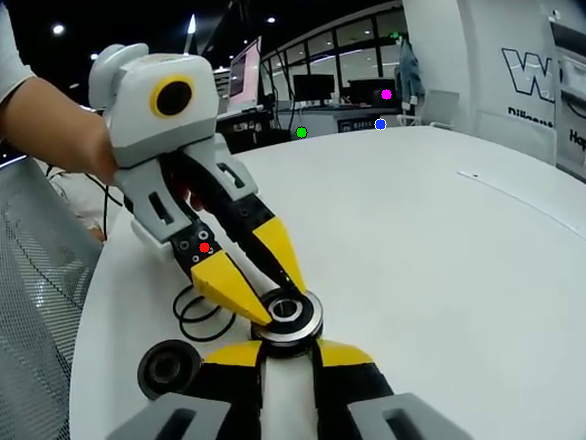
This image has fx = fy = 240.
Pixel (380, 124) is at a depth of 2.03 m.
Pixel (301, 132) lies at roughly 2.33 m from the camera.
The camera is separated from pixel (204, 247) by 0.12 m.
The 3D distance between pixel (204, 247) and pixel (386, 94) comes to 2.52 m.
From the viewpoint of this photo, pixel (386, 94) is 2.03 m away.
